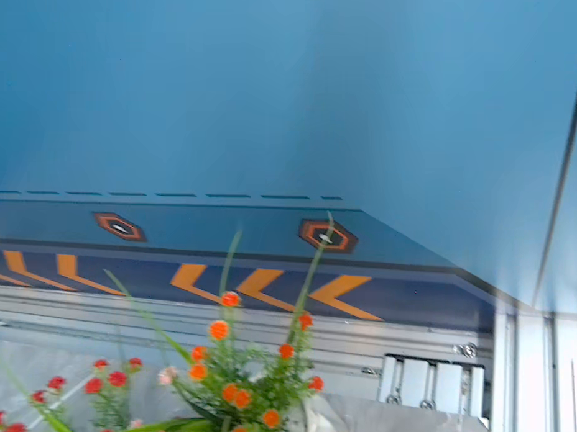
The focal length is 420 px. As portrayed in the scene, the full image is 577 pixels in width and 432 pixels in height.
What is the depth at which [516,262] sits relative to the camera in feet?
0.861

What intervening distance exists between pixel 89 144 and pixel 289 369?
7.68 inches

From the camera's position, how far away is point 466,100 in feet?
0.596

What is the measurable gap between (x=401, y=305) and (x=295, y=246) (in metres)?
0.116

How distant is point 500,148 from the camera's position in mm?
195

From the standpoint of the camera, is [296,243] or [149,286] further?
[149,286]

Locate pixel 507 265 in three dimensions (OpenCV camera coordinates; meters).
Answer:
(0.154, 0.032, 0.269)

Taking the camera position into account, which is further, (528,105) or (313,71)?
(313,71)

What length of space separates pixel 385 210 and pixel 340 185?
1.30 inches

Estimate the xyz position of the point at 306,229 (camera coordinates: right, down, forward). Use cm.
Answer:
(1.5, 1.0, 31.1)

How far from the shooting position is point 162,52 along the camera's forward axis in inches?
8.97

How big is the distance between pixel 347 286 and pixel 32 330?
397 millimetres

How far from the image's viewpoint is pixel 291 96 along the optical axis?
21.8 centimetres

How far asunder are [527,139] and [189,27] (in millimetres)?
163

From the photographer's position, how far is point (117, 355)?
0.466 meters

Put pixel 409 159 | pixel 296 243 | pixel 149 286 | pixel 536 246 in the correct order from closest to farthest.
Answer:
1. pixel 409 159
2. pixel 536 246
3. pixel 296 243
4. pixel 149 286

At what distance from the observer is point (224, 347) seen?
0.232 metres

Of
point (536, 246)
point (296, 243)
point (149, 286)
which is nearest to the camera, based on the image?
point (536, 246)

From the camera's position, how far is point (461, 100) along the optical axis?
0.600ft

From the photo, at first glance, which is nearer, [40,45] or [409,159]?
[409,159]

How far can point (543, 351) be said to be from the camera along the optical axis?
29.9 centimetres

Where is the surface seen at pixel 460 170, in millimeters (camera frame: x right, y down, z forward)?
(93, -23, 215)

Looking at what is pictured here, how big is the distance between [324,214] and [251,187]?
5.1 centimetres
